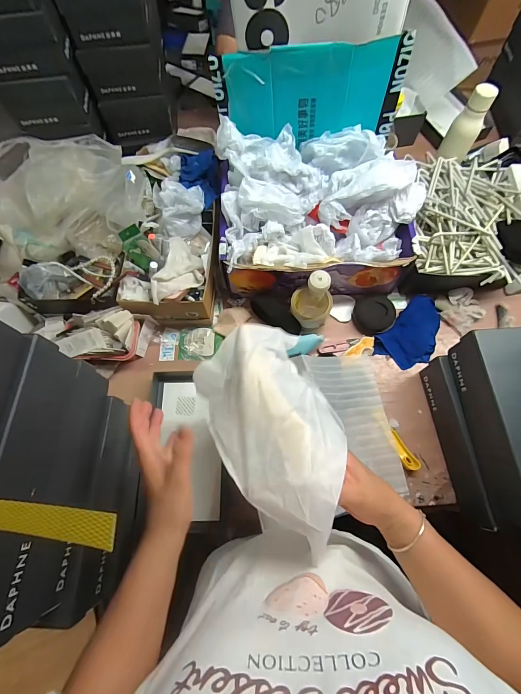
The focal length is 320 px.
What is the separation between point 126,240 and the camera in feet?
2.183

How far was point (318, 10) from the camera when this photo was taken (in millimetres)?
505

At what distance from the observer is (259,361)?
0.394m

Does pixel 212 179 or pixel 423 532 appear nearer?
pixel 423 532

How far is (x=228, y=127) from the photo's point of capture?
0.631 meters

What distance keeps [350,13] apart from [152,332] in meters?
0.676

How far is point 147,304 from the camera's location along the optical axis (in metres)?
0.670

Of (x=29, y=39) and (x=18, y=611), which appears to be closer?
(x=18, y=611)

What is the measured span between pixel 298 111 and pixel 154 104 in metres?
0.393

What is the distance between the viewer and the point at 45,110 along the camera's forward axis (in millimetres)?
694

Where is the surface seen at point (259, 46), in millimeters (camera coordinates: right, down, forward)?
(-2, -519, 546)

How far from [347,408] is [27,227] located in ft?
2.538

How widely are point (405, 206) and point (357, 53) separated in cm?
27.1

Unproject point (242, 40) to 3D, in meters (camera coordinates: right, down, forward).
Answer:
(-0.030, -0.525, 0.541)

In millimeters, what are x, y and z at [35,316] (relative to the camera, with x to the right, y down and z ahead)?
(-538, -73, 756)

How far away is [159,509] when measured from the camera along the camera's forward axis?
1.095 feet

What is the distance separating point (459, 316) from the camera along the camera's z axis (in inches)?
28.40

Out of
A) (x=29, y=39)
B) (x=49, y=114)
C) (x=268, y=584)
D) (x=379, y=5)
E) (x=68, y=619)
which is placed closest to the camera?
(x=268, y=584)

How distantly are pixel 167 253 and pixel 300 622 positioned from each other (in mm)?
634

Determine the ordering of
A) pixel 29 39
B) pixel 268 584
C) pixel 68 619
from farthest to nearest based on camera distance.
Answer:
pixel 29 39, pixel 68 619, pixel 268 584

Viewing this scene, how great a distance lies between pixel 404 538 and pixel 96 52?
104.0 cm

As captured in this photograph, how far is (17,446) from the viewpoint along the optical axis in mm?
322

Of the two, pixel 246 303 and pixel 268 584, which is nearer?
pixel 268 584
